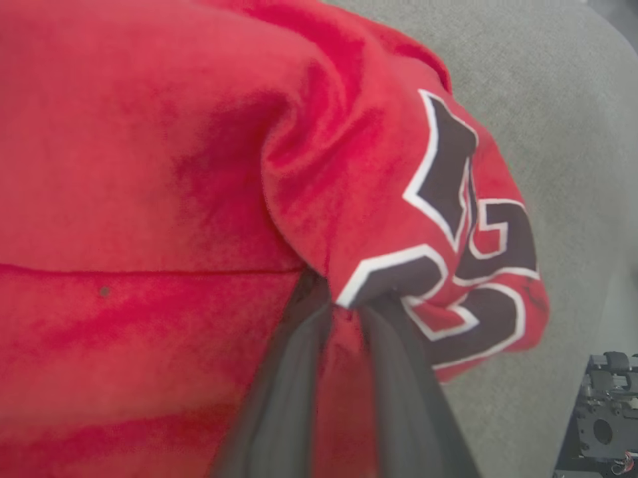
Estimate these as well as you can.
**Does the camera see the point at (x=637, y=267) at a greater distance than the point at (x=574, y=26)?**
Yep.

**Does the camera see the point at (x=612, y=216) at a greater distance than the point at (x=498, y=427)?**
Yep.

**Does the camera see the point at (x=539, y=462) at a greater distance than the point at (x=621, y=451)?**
Nope.

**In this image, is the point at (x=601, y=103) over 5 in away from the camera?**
Yep.

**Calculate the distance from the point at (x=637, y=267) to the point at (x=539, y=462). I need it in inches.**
35.3

